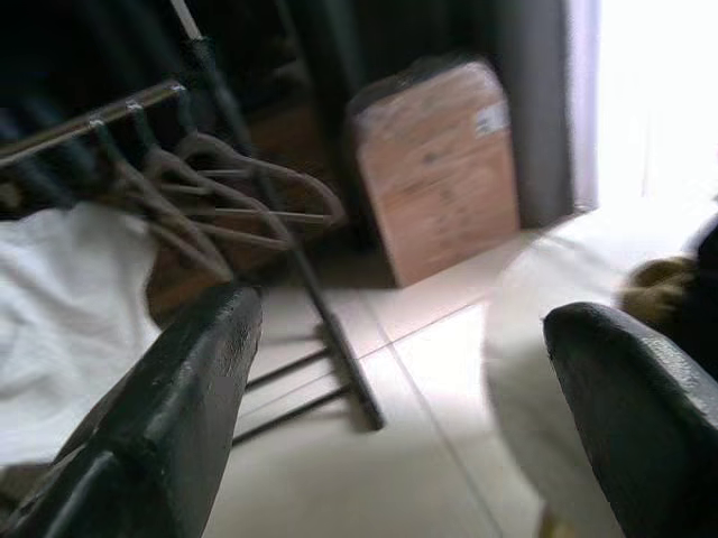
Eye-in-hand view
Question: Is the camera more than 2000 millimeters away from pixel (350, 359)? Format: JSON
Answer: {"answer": false}

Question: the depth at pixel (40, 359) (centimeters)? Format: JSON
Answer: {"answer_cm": 68.2}

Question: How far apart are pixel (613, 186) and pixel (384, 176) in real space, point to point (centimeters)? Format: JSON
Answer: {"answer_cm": 54.9}

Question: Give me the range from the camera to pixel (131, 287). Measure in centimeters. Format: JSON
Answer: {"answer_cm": 79.5}

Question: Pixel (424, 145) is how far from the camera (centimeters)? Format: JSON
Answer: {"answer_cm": 106.7}

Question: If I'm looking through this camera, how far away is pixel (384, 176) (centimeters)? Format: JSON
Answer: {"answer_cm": 108.6}

